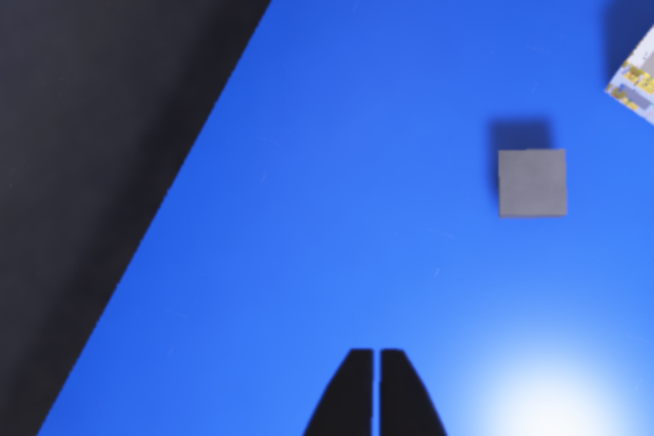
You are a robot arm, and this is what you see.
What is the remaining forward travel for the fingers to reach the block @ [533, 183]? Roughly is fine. roughly 29 cm
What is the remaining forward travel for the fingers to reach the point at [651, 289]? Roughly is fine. roughly 28 cm
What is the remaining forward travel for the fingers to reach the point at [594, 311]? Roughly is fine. roughly 28 cm
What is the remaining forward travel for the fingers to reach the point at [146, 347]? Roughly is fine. roughly 32 cm
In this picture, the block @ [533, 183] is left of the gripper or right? right
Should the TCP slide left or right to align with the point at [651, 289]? right
